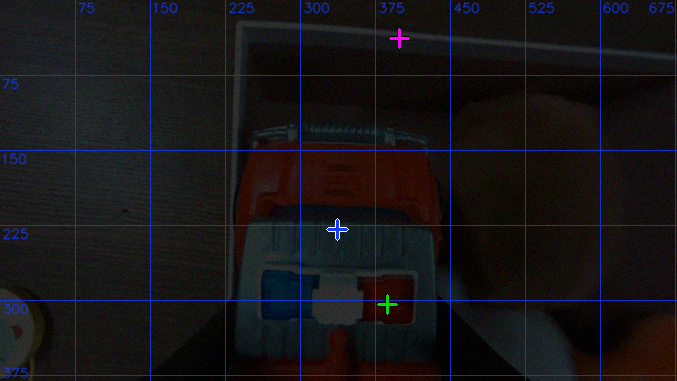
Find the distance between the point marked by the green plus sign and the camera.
About 7.3 cm.

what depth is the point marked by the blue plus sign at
About 7.4 cm.

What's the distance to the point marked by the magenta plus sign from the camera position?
About 12.1 cm.

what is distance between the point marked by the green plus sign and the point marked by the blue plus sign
About 1.9 cm.

